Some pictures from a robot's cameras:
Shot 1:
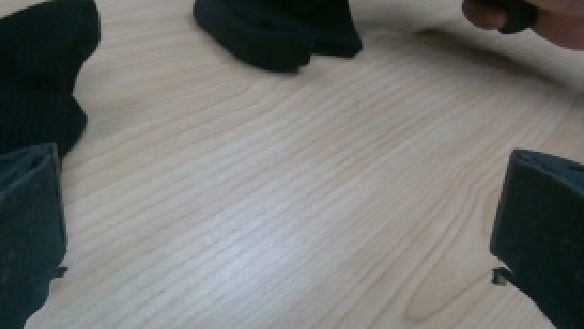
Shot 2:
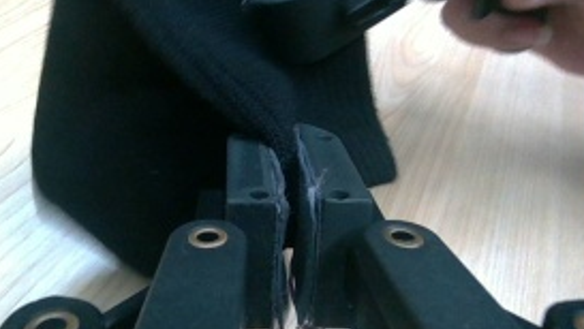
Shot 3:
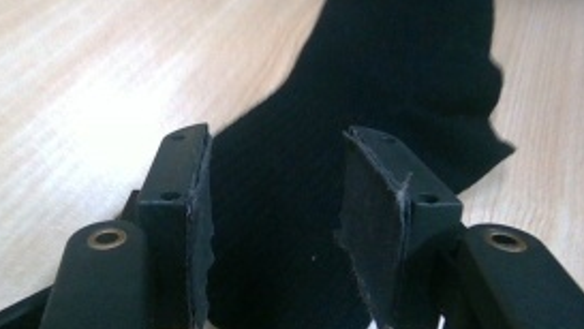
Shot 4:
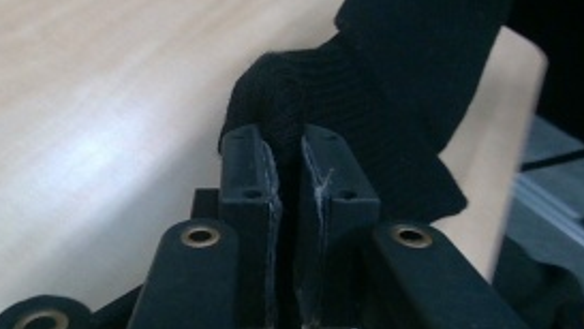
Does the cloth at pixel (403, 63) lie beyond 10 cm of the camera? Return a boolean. True
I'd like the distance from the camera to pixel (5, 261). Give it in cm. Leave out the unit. 19.2
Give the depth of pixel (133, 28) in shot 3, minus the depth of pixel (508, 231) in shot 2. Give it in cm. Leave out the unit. -6.6
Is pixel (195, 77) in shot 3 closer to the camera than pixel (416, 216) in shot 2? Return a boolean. True
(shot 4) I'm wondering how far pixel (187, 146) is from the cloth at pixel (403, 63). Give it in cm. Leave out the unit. 12.9
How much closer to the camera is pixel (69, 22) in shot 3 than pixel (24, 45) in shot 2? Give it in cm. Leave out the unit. 5.6
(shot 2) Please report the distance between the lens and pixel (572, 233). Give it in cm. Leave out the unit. 26.2
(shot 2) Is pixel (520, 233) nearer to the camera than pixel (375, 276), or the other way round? pixel (375, 276)
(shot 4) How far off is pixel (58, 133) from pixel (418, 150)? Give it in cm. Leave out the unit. 18.2
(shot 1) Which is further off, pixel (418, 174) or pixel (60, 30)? pixel (418, 174)
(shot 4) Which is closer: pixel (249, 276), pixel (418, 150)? pixel (249, 276)
